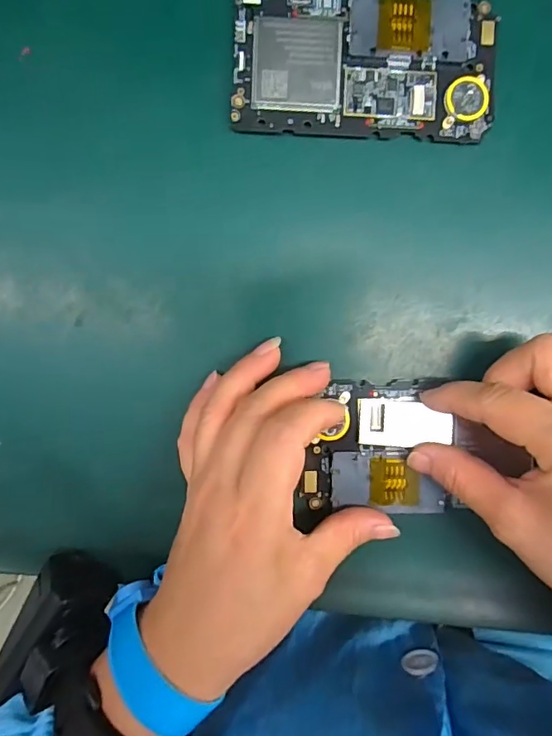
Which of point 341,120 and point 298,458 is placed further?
point 341,120

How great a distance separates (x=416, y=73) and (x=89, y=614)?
304mm

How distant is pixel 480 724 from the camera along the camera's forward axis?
8.46 inches

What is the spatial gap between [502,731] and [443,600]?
0.191 feet

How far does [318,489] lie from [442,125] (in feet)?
0.623

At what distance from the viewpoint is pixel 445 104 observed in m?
0.238

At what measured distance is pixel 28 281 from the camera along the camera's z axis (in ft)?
0.833

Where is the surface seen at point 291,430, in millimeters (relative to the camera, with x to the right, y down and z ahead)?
(6, 25, 199)

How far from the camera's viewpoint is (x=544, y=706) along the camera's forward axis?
0.235 meters

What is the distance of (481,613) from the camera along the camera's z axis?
0.253 m

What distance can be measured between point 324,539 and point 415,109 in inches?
8.21

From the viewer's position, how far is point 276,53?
0.769 feet

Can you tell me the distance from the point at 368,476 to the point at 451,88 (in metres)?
0.192

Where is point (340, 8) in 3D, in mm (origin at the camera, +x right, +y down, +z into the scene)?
(31, -171, 235)

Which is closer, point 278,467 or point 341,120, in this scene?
point 278,467

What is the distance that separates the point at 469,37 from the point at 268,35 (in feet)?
0.316

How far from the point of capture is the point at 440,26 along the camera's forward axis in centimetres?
23.2

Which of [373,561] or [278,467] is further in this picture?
[373,561]

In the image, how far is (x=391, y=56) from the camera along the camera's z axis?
0.236 meters

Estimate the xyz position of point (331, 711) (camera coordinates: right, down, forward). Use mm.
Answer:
(25, 154, 223)

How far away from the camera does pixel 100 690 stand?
8.40 inches
